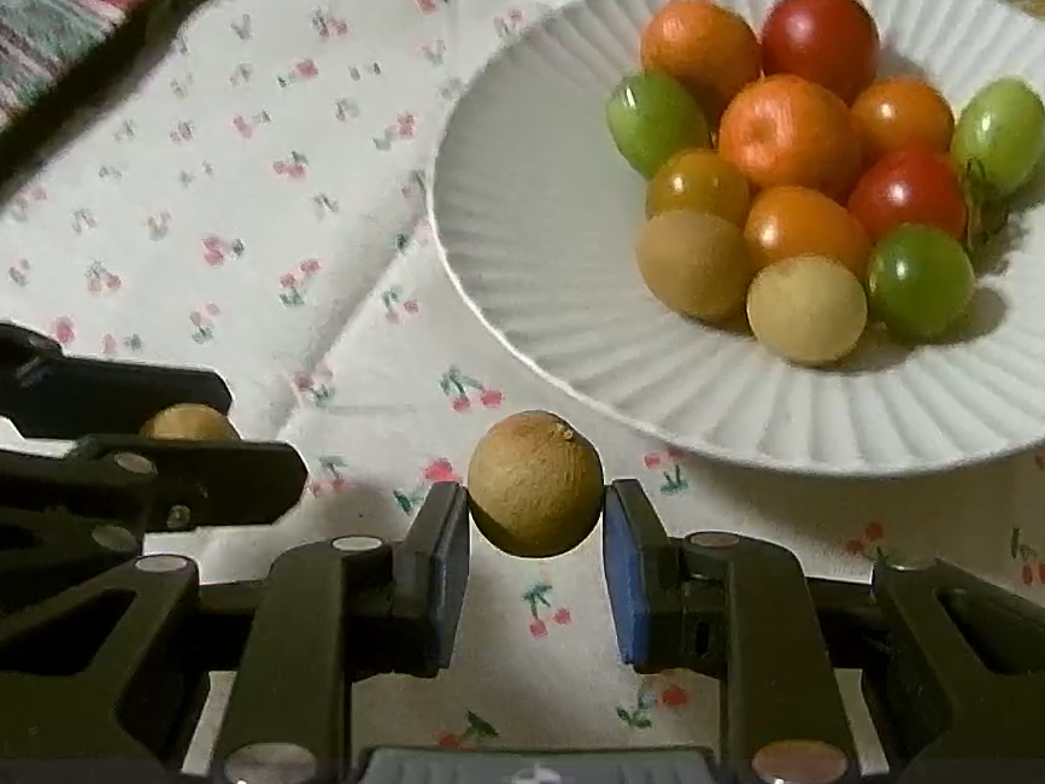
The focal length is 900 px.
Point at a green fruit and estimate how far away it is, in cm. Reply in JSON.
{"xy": [657, 120], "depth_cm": 24.8}
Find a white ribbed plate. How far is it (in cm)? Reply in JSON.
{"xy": [536, 202], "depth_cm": 24.6}
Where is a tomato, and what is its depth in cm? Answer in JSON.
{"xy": [911, 186], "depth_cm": 21.8}
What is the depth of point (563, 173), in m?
0.258
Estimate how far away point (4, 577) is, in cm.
9.8
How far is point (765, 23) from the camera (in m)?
0.265
